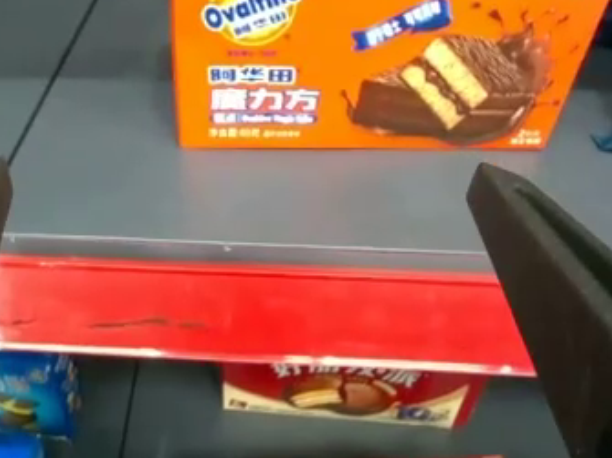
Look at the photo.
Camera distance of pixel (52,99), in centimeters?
31.7 cm
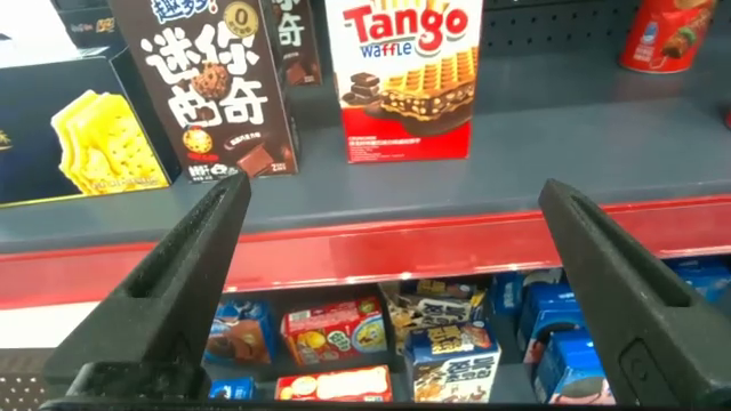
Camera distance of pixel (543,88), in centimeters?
39.9 cm
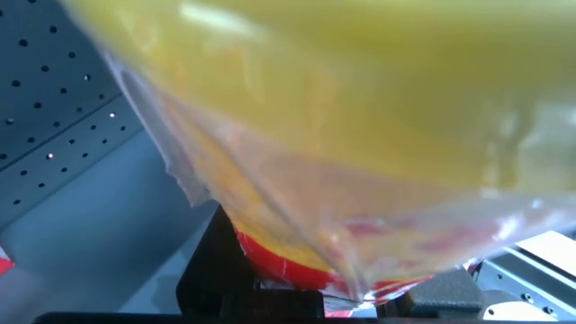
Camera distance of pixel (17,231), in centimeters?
29.0 cm
